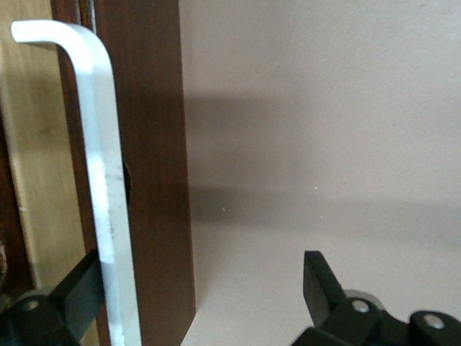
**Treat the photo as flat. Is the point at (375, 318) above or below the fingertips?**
below

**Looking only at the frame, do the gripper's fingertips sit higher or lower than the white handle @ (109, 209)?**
lower

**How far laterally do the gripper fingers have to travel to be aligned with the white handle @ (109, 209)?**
left by 3.4 cm

